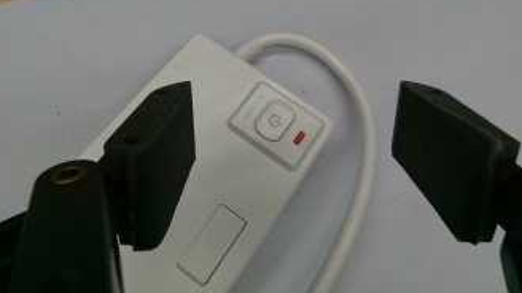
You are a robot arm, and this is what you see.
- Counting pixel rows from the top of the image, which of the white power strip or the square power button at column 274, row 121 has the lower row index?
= the square power button
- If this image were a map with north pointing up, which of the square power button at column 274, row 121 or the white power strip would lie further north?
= the square power button
